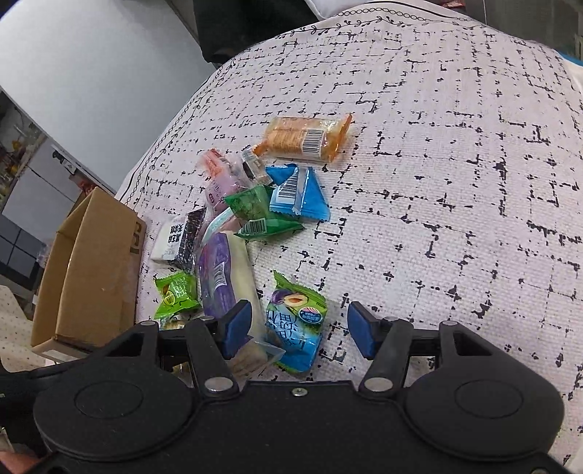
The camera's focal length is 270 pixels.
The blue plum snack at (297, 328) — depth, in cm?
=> Estimated at 14.7 centimeters.
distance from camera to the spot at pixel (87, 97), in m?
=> About 0.829 meters.
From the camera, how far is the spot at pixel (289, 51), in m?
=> Somewhere near 0.381 meters.
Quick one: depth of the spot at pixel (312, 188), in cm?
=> About 19.8 centimeters.
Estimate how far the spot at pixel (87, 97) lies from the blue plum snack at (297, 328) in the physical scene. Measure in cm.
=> Just about 138.6 centimeters.
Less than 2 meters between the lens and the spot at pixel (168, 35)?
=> Yep.
